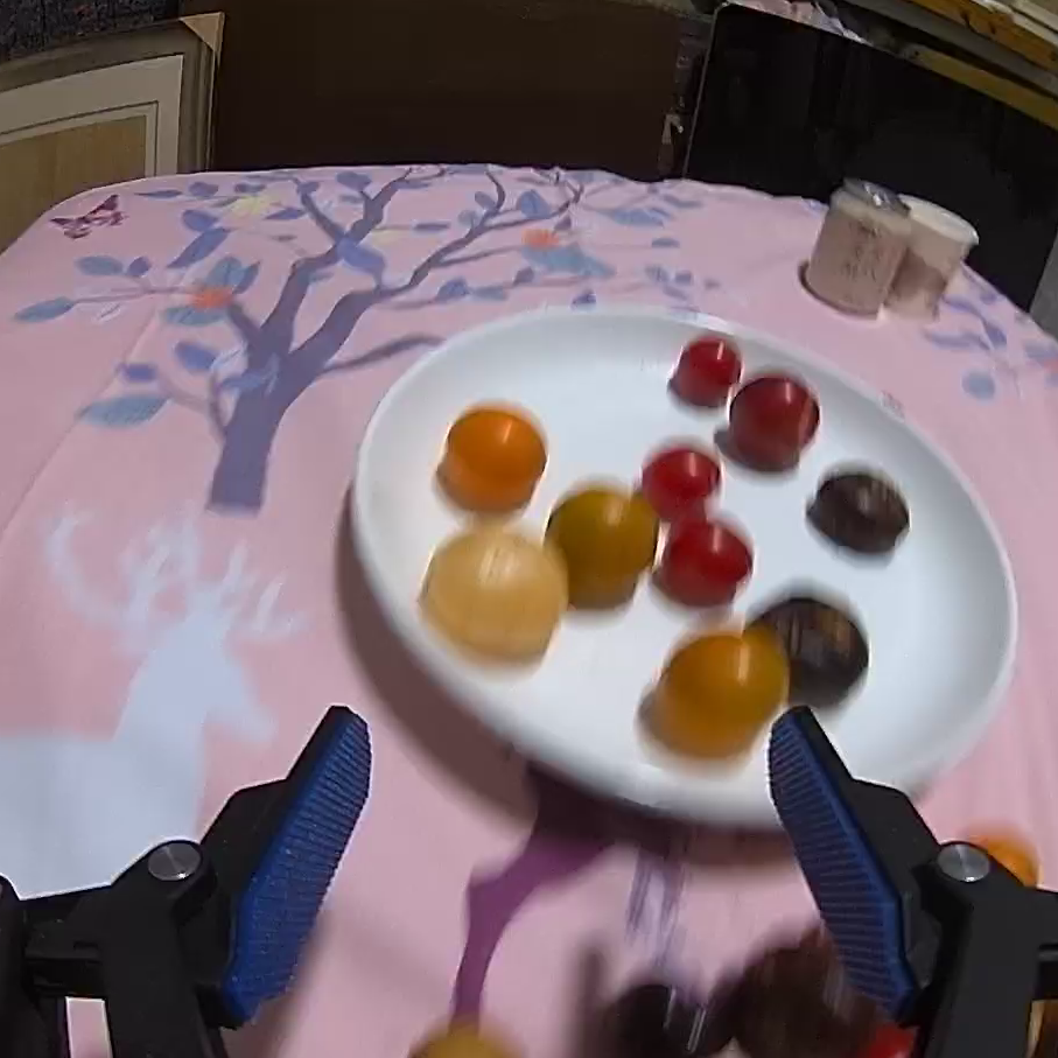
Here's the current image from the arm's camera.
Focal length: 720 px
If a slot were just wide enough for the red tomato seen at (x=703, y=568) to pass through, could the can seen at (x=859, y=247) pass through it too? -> no
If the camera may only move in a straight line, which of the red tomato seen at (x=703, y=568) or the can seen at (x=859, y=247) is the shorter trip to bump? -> the red tomato
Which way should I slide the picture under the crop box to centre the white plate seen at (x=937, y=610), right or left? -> left
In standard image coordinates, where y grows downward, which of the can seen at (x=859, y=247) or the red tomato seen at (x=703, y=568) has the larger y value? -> the red tomato
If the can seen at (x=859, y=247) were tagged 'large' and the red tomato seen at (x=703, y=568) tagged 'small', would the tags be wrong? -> no
